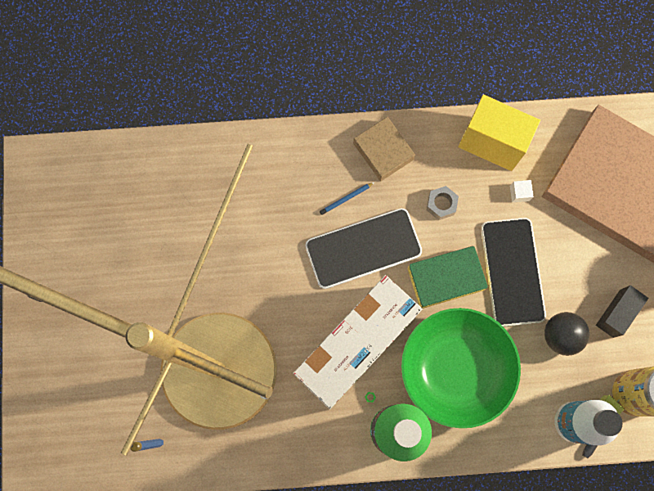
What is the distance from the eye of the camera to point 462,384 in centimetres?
110.0

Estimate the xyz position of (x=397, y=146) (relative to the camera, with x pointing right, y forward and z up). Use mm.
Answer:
(96, 1143, 135)

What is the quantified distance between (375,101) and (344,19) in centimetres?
23.9

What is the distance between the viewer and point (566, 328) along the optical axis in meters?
1.063

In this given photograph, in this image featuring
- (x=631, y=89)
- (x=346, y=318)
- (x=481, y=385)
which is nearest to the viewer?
(x=346, y=318)

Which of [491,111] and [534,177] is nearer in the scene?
[491,111]

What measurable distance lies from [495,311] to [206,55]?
4.260 feet

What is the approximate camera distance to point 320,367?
1.015 meters

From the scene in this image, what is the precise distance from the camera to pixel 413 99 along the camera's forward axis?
2127 mm

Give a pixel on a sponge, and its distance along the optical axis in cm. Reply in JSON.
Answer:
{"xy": [447, 277], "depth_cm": 110.5}

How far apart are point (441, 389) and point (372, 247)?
20.9 cm

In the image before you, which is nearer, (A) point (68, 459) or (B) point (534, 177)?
(A) point (68, 459)

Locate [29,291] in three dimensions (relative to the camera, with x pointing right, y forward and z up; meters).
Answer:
(-0.257, 0.723, -0.040)

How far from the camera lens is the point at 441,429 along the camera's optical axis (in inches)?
42.99

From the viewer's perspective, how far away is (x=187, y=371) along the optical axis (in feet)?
3.583

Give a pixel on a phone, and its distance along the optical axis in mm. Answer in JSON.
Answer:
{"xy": [363, 248], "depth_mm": 1131}

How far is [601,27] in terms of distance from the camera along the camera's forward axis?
2168 mm

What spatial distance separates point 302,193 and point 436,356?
0.285 m

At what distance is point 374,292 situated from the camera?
1.034 meters
